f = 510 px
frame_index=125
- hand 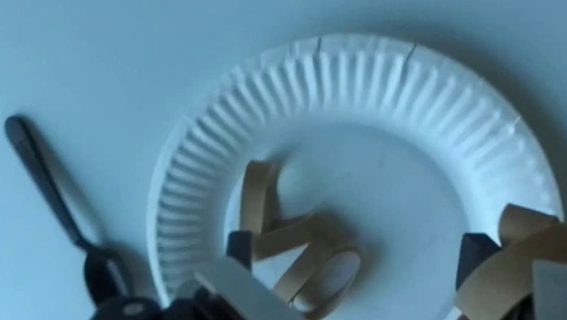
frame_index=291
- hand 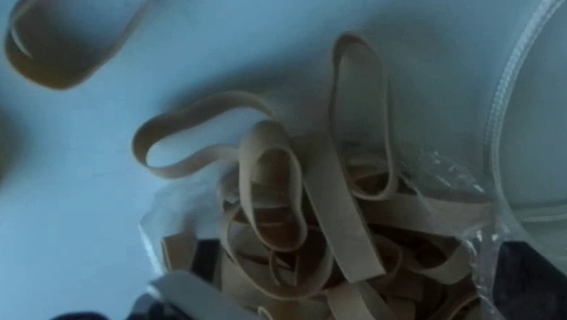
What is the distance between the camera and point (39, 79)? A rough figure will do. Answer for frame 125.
approximately 32 centimetres

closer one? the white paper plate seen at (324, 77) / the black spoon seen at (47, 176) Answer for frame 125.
the white paper plate

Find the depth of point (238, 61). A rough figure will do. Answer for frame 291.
approximately 17 centimetres

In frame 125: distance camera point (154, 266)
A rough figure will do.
approximately 31 centimetres

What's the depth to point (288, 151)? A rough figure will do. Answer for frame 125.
approximately 29 centimetres

